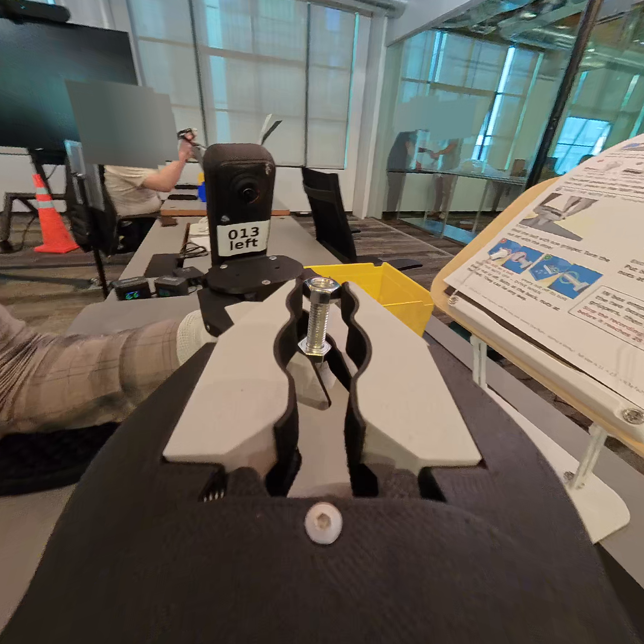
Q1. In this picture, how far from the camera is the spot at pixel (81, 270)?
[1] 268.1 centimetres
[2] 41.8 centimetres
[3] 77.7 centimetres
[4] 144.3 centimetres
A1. [1]

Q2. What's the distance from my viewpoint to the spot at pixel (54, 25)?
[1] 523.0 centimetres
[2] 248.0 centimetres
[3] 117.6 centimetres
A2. [2]

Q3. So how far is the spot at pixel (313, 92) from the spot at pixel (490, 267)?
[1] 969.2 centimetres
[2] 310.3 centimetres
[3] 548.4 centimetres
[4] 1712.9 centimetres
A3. [3]

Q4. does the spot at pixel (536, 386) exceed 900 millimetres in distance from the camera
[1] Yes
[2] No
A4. [1]

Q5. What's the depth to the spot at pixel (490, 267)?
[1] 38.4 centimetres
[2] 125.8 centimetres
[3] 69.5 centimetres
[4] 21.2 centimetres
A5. [1]

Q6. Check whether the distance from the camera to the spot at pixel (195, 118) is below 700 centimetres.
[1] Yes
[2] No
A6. [1]

